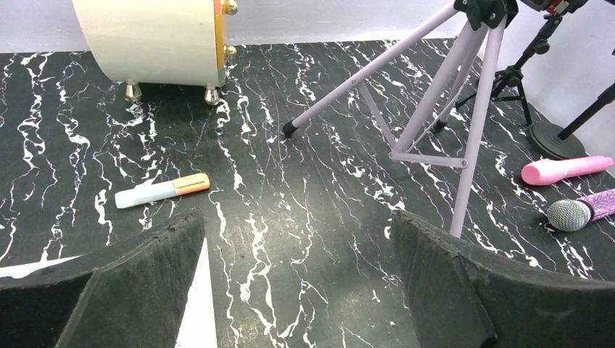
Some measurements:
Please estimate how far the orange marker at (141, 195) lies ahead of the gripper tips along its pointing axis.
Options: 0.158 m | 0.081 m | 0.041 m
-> 0.158 m
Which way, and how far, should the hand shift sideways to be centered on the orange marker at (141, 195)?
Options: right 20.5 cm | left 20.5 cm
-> left 20.5 cm
